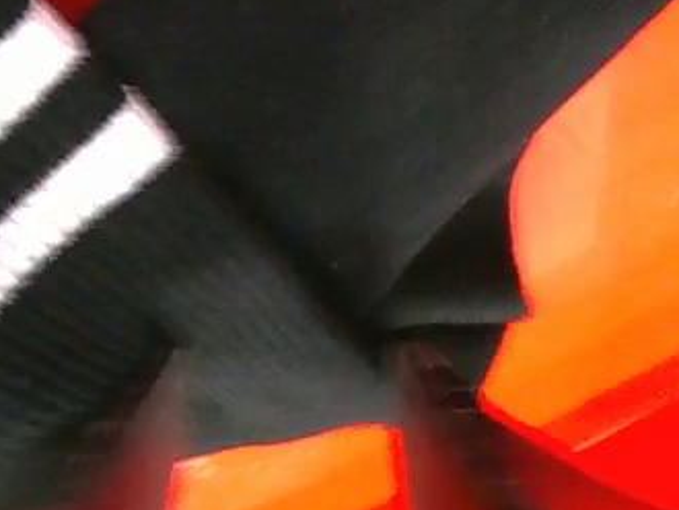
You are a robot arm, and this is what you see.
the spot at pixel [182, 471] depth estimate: 18.7 centimetres
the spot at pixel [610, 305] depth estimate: 21.8 centimetres
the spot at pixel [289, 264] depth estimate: 13.1 centimetres
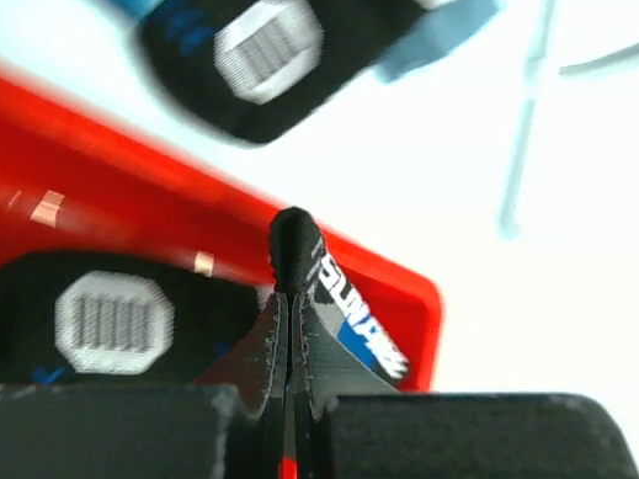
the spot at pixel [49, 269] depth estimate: 19.2 centimetres
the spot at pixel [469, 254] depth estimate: 42.7 centimetres
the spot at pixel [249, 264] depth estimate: 25.9 centimetres
